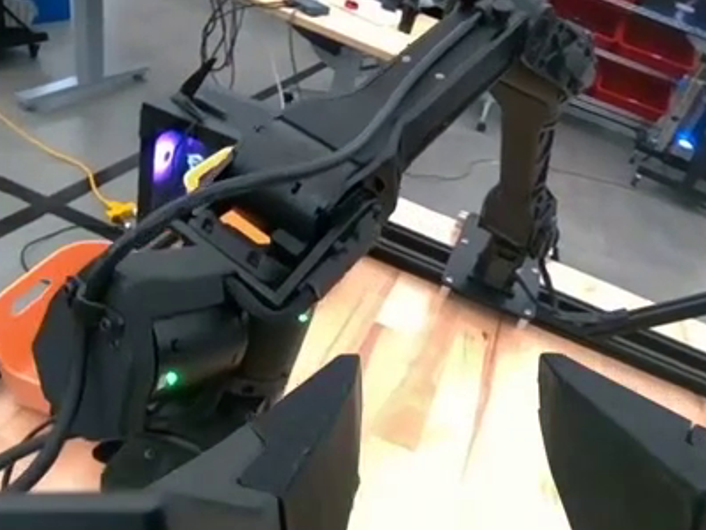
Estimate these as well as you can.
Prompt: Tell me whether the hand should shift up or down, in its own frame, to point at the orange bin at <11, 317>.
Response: down

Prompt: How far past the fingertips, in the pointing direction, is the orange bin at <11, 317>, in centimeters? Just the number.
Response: 30

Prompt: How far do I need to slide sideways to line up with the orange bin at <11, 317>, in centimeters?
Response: 31 left

